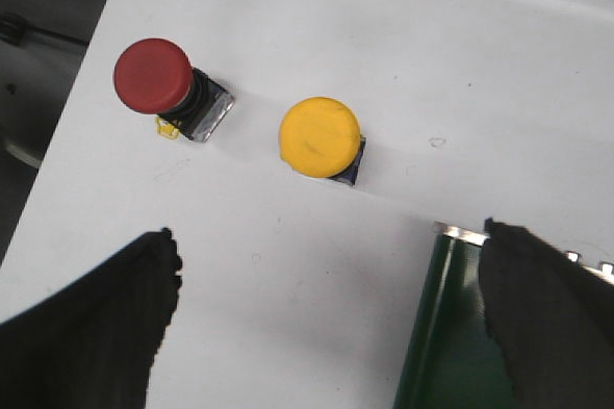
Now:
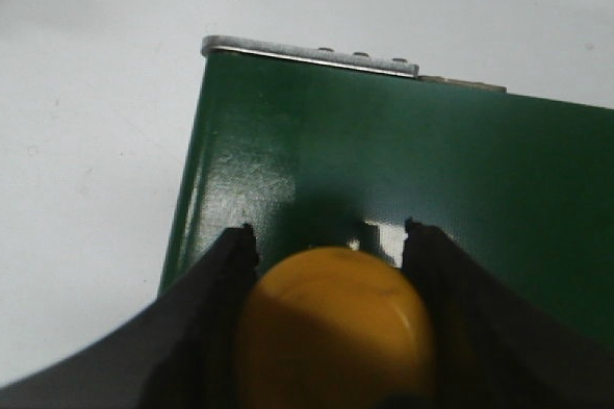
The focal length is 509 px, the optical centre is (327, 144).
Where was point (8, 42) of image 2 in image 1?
[245, 162]
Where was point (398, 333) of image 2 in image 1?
out of view
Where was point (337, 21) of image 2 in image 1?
[524, 177]
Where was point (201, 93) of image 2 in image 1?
[431, 268]
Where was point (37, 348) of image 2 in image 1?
out of view
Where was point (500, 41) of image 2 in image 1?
out of view
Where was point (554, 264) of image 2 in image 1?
out of view
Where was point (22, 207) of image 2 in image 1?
[244, 304]
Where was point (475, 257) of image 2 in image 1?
out of view
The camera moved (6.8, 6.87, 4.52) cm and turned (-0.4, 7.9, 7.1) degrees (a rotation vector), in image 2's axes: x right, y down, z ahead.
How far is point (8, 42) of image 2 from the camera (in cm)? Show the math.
In image 1: (245, 162)
Lens distortion: small
Without the rotation = (245, 162) rotated by (0.4, -7.9, -7.1) degrees = (174, 174)
Shift in x = 174 - 8 = 166 px
Pixels from centre = 174 - 327 = -153 px
Depth = (focal length * move right - pixels from centre * move ahead) / shift = (509 * 6.8 - (-153) * 4.52) / 166 = (3461.2 - (-691.56)) / 166 = 4152.76 / 166 = 25.0 cm
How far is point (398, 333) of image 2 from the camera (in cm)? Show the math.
In image 1: out of view, so can't triangulate
Estimated depth ≈ 9.8 cm
